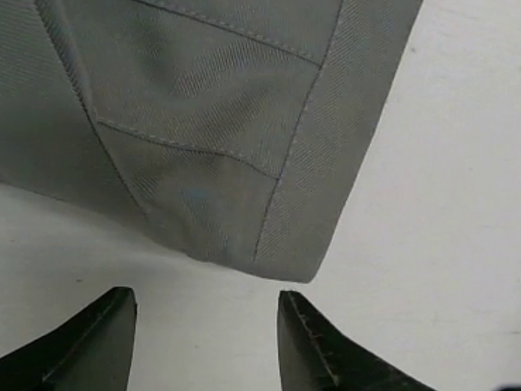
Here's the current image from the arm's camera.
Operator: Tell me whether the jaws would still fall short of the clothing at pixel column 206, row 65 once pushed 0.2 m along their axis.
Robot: no
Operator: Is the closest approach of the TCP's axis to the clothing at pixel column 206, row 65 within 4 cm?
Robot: yes
